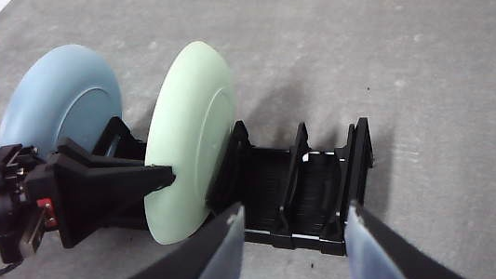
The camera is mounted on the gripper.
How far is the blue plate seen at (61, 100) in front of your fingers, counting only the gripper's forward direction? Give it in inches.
That'd be 10.6 inches.

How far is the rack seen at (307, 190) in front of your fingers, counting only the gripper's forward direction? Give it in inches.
That'd be 11.8 inches.

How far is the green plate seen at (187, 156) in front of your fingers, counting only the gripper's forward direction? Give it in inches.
That'd be 7.4 inches.

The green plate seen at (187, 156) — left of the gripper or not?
Yes.

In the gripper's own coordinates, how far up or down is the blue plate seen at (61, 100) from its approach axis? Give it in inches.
The up/down move of the end effector in its own frame that lines it up with the blue plate seen at (61, 100) is 1.8 inches down.

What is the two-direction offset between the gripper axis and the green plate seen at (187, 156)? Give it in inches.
The sideways and vertical offset from the gripper's axis to the green plate seen at (187, 156) is 3.4 inches to the left and 2.6 inches down.

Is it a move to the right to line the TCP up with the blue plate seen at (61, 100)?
No.

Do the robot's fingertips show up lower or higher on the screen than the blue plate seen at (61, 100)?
In the image, the robot's fingertips appear lower than the blue plate seen at (61, 100).

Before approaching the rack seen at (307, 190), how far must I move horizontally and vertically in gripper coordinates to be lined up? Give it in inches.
To line the gripper up with the rack seen at (307, 190) in its own frame, it should move 0.5 inches to the right and 6.2 inches down.

